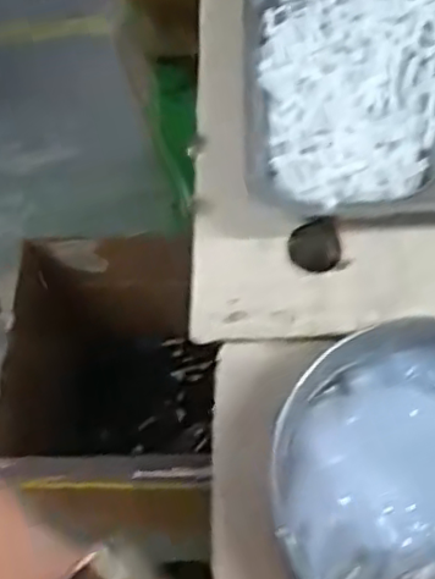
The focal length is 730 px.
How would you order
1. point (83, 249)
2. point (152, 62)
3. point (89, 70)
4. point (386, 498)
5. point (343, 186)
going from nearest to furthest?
1. point (386, 498)
2. point (343, 186)
3. point (83, 249)
4. point (152, 62)
5. point (89, 70)

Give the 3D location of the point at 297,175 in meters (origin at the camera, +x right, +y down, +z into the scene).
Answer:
(0.043, -0.062, 0.390)

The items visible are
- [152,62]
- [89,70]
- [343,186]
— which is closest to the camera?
[343,186]

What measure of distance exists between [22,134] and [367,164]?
1.400m

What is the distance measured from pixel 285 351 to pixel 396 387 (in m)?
0.062

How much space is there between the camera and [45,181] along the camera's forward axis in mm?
1328

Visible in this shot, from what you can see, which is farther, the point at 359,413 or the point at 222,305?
the point at 222,305

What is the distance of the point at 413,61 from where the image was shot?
0.412m

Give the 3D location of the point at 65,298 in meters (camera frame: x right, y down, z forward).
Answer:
(-0.169, 0.007, 0.847)

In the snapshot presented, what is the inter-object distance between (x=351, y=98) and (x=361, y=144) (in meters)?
0.032

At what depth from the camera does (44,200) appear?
52.88 inches

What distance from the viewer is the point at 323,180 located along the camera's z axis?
38.9 centimetres

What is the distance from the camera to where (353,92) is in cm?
41.3

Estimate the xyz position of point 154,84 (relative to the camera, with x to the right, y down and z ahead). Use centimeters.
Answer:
(-10.1, -33.0, 115.9)

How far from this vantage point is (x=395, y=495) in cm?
33.2

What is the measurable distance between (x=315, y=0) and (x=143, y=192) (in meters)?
0.867

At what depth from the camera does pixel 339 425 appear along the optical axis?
0.350m

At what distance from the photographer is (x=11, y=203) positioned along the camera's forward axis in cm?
136.8

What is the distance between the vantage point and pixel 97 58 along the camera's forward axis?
1529 millimetres

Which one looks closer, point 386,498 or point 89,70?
point 386,498

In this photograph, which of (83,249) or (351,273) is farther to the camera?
(83,249)

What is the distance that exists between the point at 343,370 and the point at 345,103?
155mm

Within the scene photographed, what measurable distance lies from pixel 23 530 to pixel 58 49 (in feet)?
4.639
